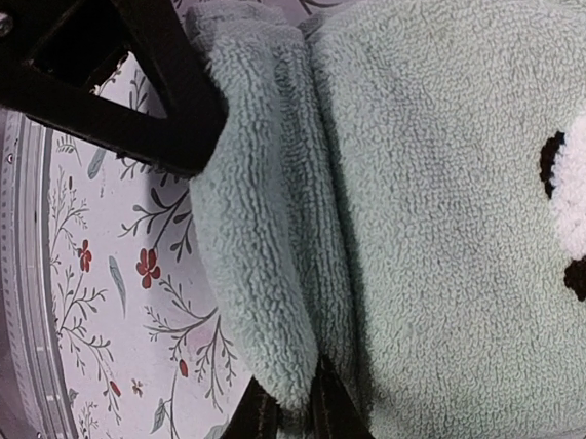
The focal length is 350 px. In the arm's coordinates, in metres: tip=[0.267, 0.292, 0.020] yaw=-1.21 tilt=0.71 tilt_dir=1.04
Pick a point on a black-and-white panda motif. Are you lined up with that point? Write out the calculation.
Black-and-white panda motif: at (579, 157)
Going straight down, the gripper lands at: (304, 363)
Error right in the picture ≈ 0.077 m
Error up in the picture ≈ 0.056 m
Picture right, in the arm's axes = (cos(yaw), sin(yaw)) = (cos(-1.21), sin(-1.21)) = (0.353, -0.936)
Picture up, in the arm's axes = (-sin(yaw), cos(yaw)) = (0.936, 0.353)
Move = error right × picture right + error up × picture up = 0.077 × (0.353, -0.936) + 0.056 × (0.936, 0.353) = (0.080, -0.052) m
New position = tip + move = (0.267, 0.292) + (0.080, -0.052) = (0.347, 0.240) m
Length of the move = √(0.080² + (-0.052)²) = 0.095 m
Lined up (within 0.02 m)? 0.095 ≥ 0.02, so no
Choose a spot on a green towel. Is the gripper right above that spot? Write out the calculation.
Green towel: at (383, 232)
Going straight down, the gripper lands at: (304, 363)
Error right in the picture ≈ 0.025 m
Error up in the picture ≈ 0.041 m
Picture right, in the arm's axes = (cos(yaw), sin(yaw)) = (cos(-1.21), sin(-1.21)) = (0.353, -0.936)
Picture up, in the arm's axes = (-sin(yaw), cos(yaw)) = (0.936, 0.353)
Move = error right × picture right + error up × picture up = 0.025 × (0.353, -0.936) + 0.041 × (0.936, 0.353) = (0.047, -0.009) m
New position = tip + move = (0.267, 0.292) + (0.047, -0.009) = (0.314, 0.283) m
Length of the move = √(0.047² + (-0.009)²) = 0.048 m
Lined up (within 0.02 m)? 0.048 ≥ 0.02, so no
